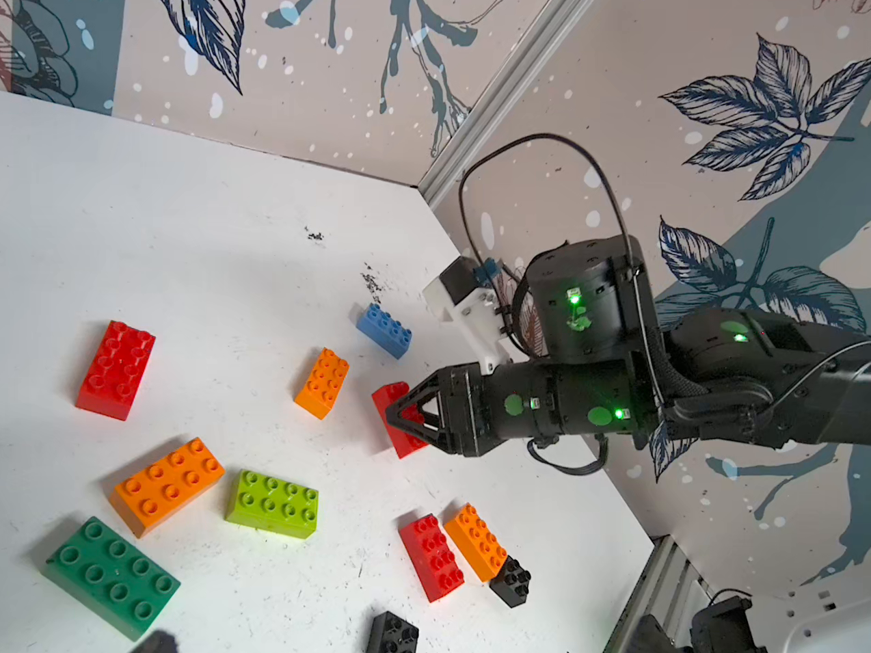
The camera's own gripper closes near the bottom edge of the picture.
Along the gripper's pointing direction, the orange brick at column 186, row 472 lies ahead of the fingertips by 19.1 centimeters.
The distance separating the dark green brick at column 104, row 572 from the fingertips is 23.3 centimeters.
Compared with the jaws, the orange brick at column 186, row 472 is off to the left.
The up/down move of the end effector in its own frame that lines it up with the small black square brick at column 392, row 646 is 22.2 centimeters down.
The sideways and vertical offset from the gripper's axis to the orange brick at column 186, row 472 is 14.4 centimeters left and 10.0 centimeters down.
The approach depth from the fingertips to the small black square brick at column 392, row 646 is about 15.8 centimeters.
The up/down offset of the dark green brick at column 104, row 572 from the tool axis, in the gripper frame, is 11.2 centimeters down.
